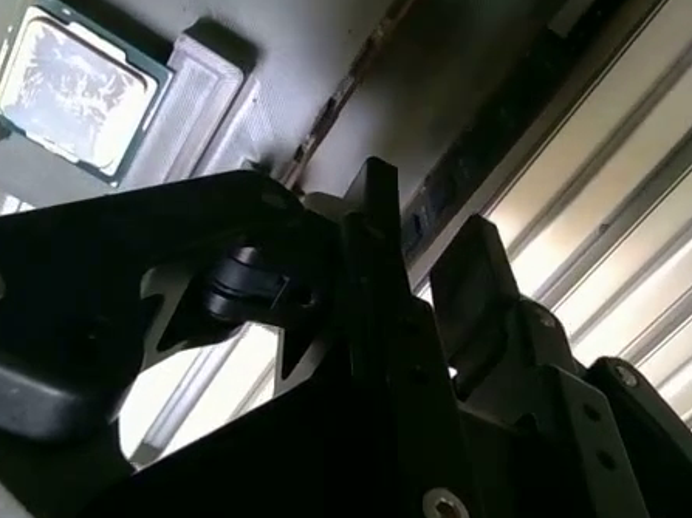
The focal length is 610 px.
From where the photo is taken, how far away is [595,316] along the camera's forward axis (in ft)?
0.645

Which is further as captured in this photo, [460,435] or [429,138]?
[429,138]

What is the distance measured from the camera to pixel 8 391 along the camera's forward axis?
2.59 inches

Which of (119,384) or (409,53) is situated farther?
(409,53)

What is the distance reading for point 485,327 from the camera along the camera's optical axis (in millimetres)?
120

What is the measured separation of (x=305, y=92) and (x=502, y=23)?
0.053 m

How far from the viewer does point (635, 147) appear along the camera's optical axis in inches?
6.56

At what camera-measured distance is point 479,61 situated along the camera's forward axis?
0.499 ft

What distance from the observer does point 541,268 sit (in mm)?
189

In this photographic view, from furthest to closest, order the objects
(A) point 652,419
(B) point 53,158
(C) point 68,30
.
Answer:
1. (B) point 53,158
2. (C) point 68,30
3. (A) point 652,419

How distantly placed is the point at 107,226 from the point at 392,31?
91 mm

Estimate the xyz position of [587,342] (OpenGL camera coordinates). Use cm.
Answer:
(8.2, -2.8, -20.2)

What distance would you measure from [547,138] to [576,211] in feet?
0.084

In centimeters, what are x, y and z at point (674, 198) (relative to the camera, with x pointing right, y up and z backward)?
(9.8, 1.8, -17.3)

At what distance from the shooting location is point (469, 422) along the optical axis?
0.084 m

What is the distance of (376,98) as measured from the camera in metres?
0.159

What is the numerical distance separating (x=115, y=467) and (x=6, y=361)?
1.6cm

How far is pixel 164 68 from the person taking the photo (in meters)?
0.150

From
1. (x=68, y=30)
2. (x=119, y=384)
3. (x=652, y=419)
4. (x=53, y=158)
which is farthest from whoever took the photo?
(x=53, y=158)

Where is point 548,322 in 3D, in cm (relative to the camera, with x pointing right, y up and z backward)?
(3.9, -1.2, -11.6)

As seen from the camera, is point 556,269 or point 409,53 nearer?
point 409,53

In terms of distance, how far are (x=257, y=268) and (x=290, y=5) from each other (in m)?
0.079
